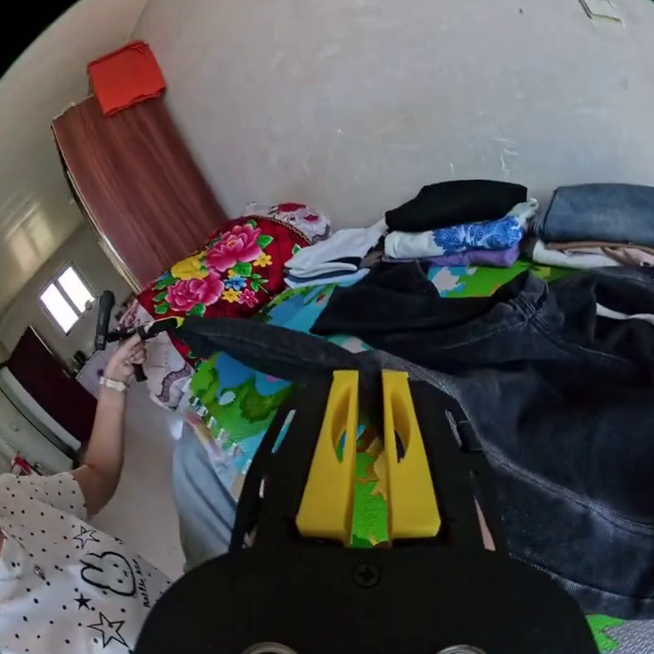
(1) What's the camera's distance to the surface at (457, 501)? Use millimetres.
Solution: 52 millimeters
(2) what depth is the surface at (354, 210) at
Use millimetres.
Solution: 1307 millimeters
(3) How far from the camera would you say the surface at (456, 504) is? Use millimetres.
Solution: 51 millimeters
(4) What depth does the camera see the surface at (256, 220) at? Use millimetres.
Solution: 1348 millimeters
